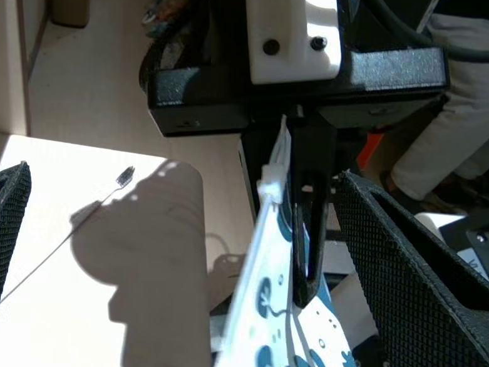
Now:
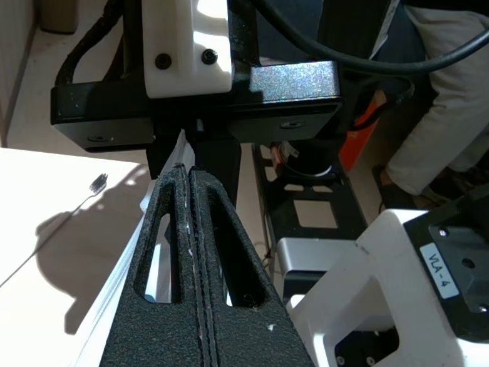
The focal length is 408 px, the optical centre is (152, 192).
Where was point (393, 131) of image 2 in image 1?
[402, 137]
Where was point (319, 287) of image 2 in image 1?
[341, 289]
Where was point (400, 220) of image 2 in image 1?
[435, 224]
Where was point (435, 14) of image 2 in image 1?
[450, 21]
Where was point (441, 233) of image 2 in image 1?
[479, 238]
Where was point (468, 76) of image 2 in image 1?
[479, 83]
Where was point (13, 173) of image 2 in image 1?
[39, 162]
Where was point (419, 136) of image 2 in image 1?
[429, 142]
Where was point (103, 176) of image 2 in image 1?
[130, 169]
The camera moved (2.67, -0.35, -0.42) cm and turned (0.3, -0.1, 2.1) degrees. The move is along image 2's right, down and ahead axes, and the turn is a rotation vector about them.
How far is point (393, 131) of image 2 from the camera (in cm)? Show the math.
Same point in image 1: (402, 137)
Lens distortion: small
With the camera's turn undone = (402, 137) rotated by (-0.3, 0.1, -2.1) degrees = (401, 130)
Parallax in x = 401 - 393 = 8 px, too small to triangulate
Depth by eye: about 166.9 cm
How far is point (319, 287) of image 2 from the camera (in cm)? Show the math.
Same point in image 1: (341, 289)
Lens distortion: small
With the camera's turn undone = (341, 289) rotated by (-0.3, 0.1, -2.1) degrees = (346, 284)
Parallax in x = 346 - 319 = 27 px
Pixels from centre = 346 - 152 = 194 px
Depth = (focal length * move right - pixels from centre * move ahead) / parallax = (408 * 2.67 - 194 * (-0.42)) / 27 = (1089.36 - (-81.48)) / 27 = 1170.84 / 27 = 43.4 cm
